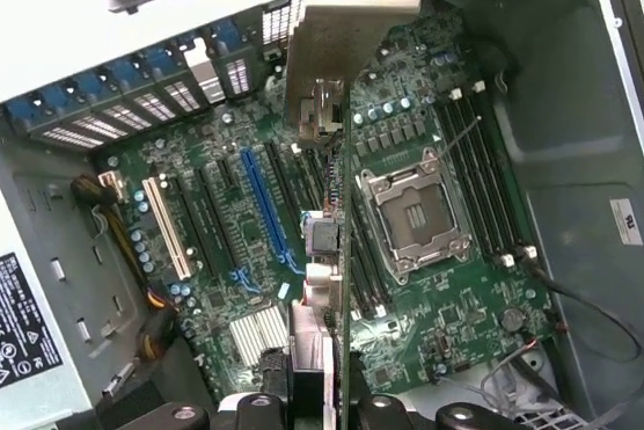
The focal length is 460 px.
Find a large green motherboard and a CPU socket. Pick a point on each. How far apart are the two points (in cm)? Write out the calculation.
Large green motherboard: at (426, 322), depth ≈ 39.4 cm
CPU socket: at (414, 209), depth ≈ 38.4 cm
Difference in the image plane ≈ 9.9 cm
Depth difference = 39.4 - 38.4 = 1.0 cm
Straight-line distance = √(difference in the image plane² + depth difference²) = √(9.9² + 1.0²) = 10.0 cm
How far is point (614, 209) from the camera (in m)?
0.29
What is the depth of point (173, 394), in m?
0.29
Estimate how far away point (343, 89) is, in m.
0.13
